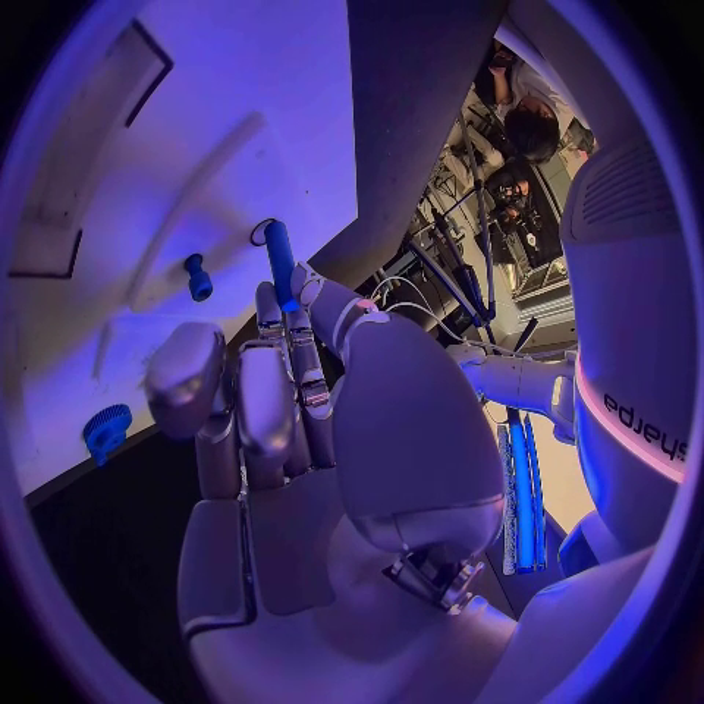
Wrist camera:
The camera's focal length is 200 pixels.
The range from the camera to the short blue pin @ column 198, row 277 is 0.09 m.
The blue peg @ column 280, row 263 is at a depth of 0.12 m.
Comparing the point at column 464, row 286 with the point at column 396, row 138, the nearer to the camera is the point at column 396, row 138.
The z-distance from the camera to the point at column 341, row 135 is 0.10 m.
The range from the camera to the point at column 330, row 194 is 0.15 m.
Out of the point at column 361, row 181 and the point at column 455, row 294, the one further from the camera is the point at column 455, row 294.
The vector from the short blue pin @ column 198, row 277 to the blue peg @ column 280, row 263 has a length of 0.05 m.
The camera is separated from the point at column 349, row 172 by 0.14 m.
